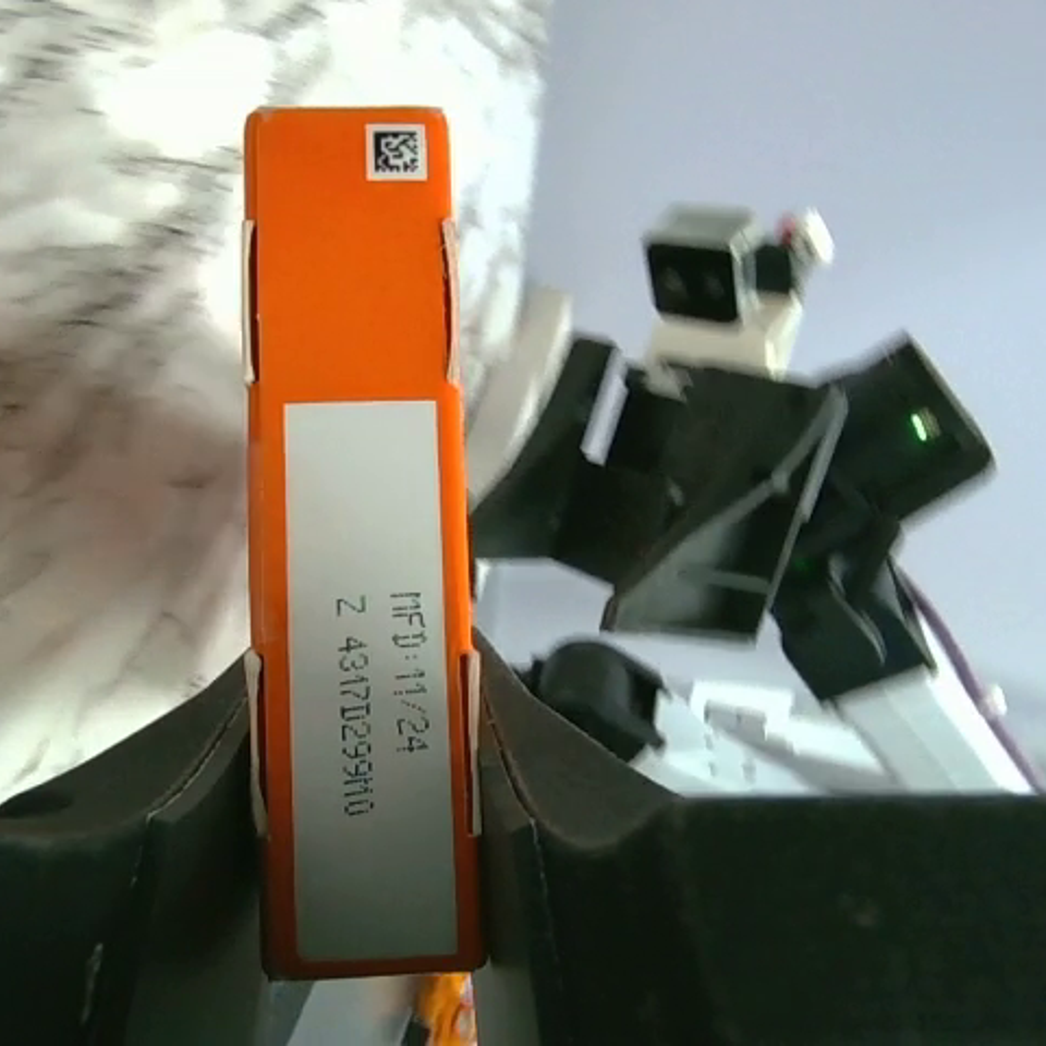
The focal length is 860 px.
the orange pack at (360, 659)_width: 1.0 in
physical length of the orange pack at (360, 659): 4.1 in
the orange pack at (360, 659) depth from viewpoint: 4.0 in
